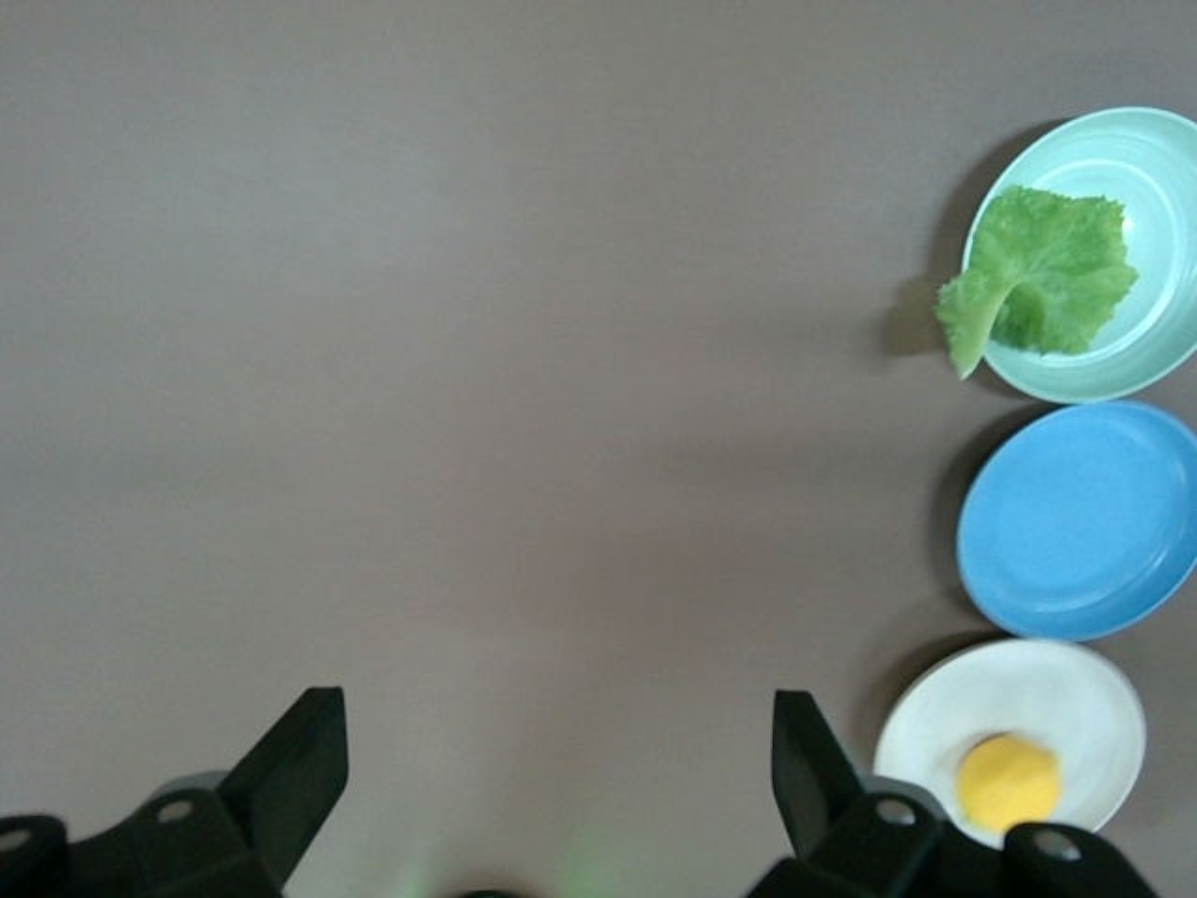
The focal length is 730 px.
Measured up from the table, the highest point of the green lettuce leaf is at 6 cm.
